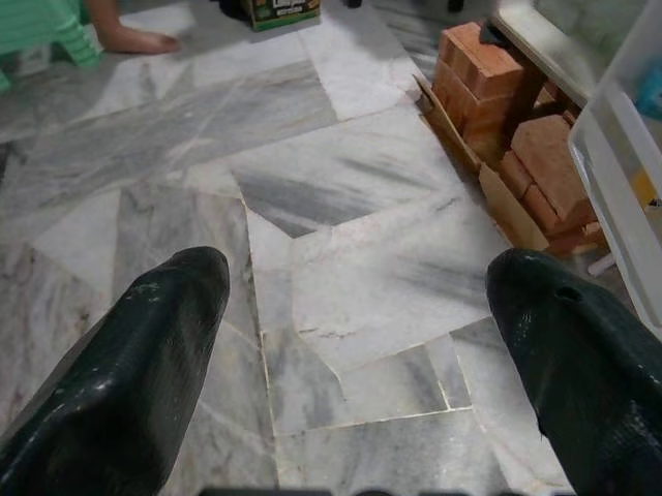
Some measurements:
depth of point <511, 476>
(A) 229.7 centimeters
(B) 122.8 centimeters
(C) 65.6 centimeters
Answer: (C) 65.6 centimeters
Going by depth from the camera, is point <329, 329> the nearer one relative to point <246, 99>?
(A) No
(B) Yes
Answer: (B) Yes
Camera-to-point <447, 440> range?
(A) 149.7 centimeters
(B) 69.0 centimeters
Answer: (B) 69.0 centimeters
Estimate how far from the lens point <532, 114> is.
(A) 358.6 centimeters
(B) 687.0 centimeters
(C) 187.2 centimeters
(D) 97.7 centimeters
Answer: (D) 97.7 centimeters
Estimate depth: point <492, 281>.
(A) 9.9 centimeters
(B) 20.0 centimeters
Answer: (A) 9.9 centimeters
